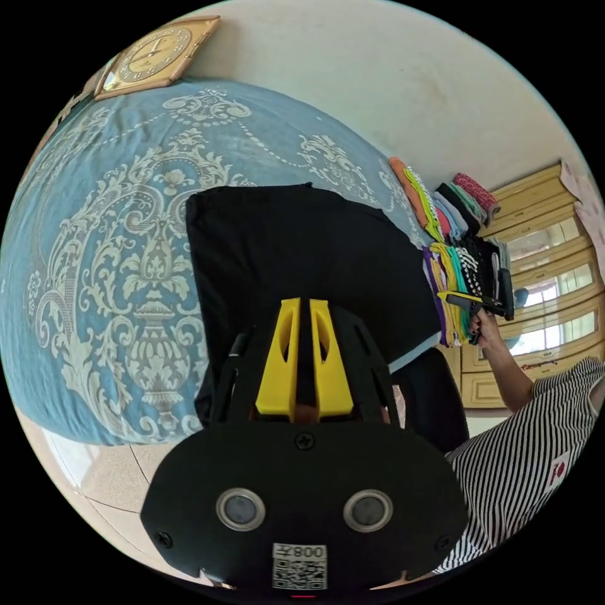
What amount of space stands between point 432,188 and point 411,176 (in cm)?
56.9

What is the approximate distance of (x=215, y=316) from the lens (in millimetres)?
186

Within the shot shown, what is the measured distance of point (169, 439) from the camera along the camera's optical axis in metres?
0.127

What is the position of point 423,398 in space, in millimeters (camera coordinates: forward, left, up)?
(411, -353, -270)

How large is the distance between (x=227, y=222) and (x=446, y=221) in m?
1.292

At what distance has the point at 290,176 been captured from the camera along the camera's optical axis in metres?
0.308

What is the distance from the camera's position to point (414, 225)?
63.9 centimetres

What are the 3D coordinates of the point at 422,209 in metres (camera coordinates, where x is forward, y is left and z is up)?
(0.651, -0.559, 0.463)

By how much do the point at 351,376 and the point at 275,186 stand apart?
318 mm

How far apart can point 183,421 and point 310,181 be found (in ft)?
1.445

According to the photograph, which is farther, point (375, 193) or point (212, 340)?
point (375, 193)

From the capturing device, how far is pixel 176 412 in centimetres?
13.7

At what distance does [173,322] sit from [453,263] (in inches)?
33.21

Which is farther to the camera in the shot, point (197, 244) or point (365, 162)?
point (365, 162)

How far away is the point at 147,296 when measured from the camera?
0.496 feet

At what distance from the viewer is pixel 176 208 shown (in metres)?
0.183

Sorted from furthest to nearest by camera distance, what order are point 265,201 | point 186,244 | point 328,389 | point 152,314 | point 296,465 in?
point 265,201, point 186,244, point 152,314, point 328,389, point 296,465

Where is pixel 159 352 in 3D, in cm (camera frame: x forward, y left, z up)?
(14.7, 15.4, -4.8)

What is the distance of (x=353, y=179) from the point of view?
445 millimetres

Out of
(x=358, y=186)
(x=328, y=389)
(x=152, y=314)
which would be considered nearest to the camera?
(x=328, y=389)

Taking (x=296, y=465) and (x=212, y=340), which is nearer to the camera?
(x=296, y=465)

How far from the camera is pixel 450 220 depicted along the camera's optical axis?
0.834m

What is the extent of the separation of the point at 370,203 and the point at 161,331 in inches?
22.78
